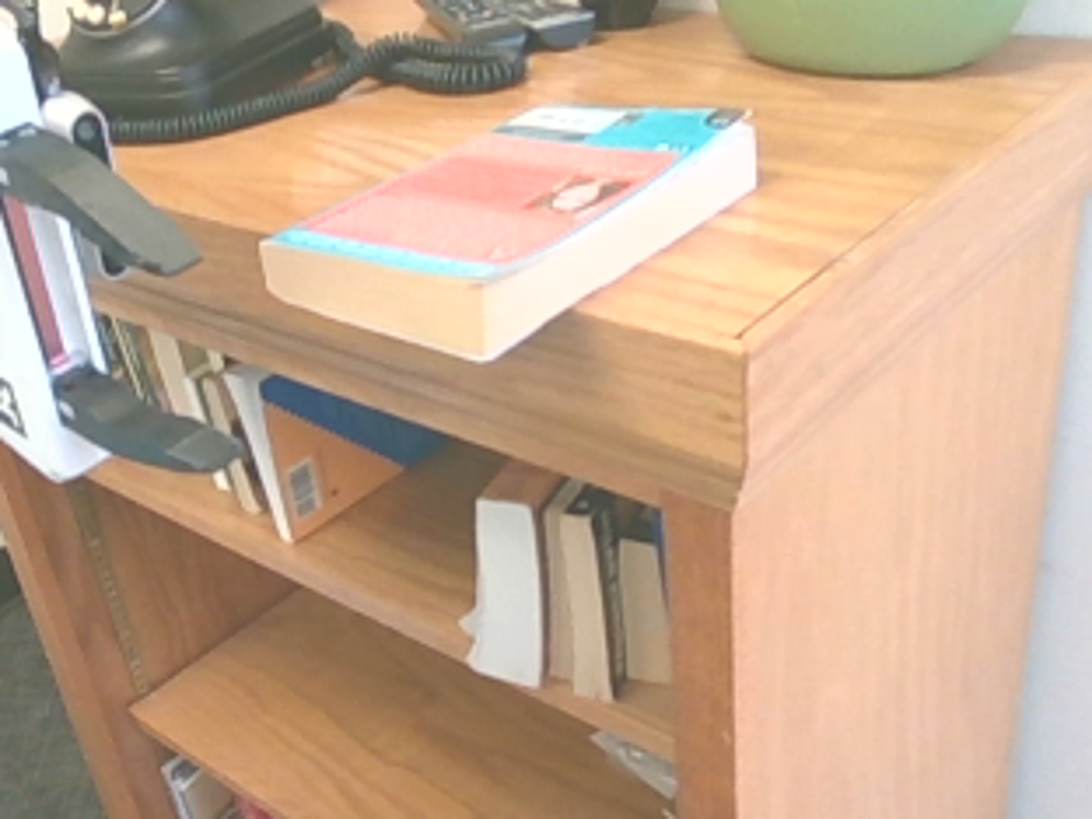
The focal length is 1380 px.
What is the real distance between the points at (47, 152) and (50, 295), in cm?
7.7
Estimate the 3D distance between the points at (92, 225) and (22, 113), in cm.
7.0
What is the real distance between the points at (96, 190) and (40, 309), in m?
0.09
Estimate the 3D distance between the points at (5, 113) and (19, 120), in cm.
0.7
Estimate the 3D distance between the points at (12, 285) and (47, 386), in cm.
5.0
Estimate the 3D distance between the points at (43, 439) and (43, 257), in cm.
8.3
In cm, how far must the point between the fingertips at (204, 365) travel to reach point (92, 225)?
6.2
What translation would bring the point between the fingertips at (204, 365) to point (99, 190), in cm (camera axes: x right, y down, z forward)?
-3.6, -6.2, -0.8
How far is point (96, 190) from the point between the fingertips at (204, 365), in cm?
7.3
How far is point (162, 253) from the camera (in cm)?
46.8
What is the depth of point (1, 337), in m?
0.57
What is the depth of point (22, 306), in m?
0.55
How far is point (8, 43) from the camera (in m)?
0.50
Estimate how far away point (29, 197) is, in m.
0.50
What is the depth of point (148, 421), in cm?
54.3
